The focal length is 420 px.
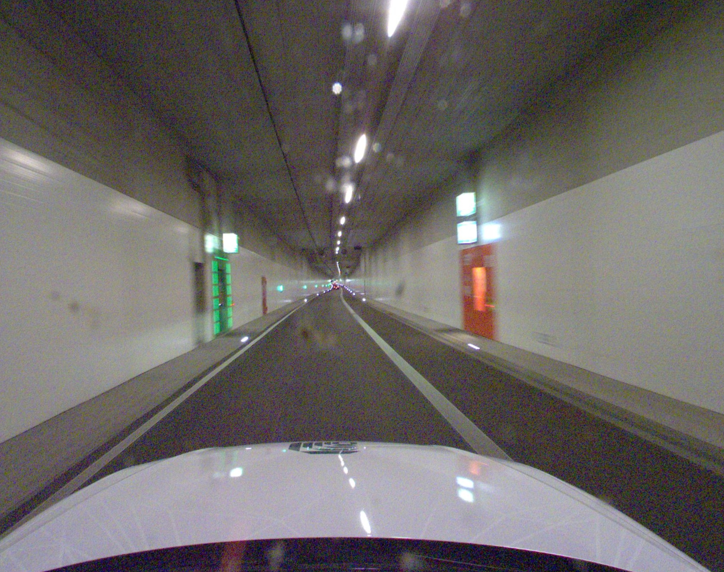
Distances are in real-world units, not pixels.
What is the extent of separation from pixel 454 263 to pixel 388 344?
14.8 ft

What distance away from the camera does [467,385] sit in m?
6.56

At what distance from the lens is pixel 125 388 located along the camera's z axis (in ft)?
19.7

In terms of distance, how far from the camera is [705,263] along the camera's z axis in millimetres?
5158

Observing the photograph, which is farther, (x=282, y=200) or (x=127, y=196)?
(x=282, y=200)

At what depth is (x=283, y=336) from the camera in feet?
42.0

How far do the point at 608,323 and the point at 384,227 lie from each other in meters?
19.8

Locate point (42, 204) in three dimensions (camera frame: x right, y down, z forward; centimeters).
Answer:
(-367, -92, 443)

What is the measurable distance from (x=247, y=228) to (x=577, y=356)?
44.1 feet

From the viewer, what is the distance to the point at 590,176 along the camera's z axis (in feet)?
23.1

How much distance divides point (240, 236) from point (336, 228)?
953cm

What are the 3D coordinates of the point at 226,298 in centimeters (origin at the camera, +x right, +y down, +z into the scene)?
(-446, 41, 1326)

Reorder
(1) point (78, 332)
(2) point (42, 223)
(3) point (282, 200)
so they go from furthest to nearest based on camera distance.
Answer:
1. (3) point (282, 200)
2. (1) point (78, 332)
3. (2) point (42, 223)

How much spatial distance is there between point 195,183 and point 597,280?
8941mm

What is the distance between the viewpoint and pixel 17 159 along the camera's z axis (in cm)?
409

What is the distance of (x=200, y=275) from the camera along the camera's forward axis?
1110 centimetres

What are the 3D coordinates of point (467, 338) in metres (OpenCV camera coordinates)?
(2.78, 1.41, 11.75)

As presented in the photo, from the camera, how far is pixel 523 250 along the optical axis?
9470 millimetres

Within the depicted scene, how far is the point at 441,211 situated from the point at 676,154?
402 inches

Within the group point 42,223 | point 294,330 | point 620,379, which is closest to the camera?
point 42,223

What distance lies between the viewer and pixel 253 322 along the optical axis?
56.5ft

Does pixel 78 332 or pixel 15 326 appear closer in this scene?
pixel 15 326

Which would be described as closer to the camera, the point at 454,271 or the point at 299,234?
the point at 454,271
